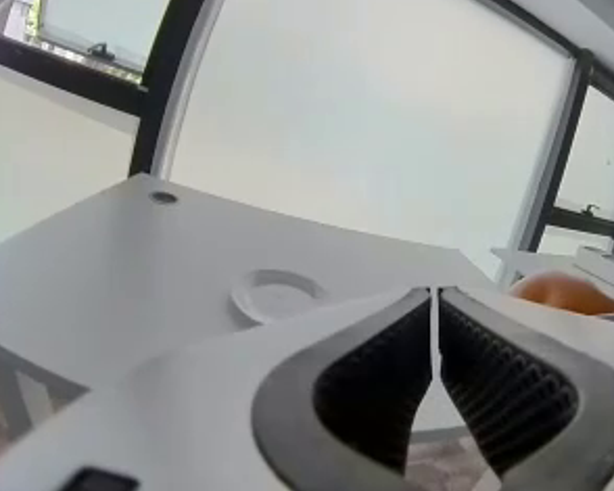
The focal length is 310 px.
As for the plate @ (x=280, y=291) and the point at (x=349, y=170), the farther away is the point at (x=349, y=170).
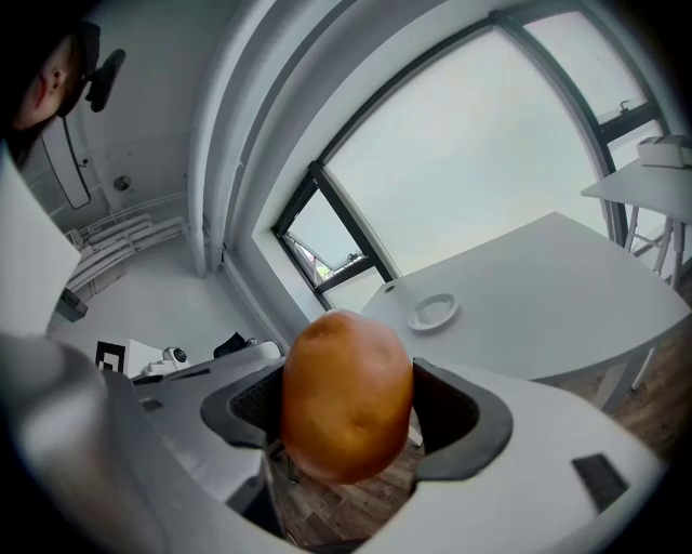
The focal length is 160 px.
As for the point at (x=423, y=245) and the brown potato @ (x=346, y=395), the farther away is the point at (x=423, y=245).
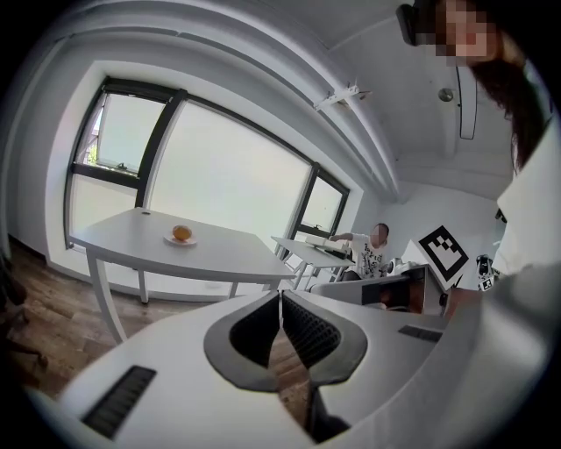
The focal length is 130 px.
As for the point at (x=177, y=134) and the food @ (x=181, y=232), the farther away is the point at (x=177, y=134).
